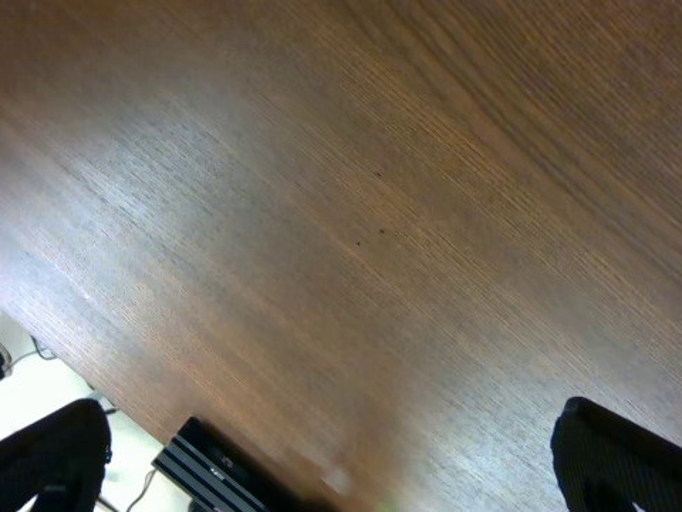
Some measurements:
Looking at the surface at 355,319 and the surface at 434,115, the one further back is the surface at 355,319.
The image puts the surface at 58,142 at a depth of 32 cm.
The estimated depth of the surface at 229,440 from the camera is 38 cm.
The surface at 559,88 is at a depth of 22 cm.
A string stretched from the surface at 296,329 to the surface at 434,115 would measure 17 cm.
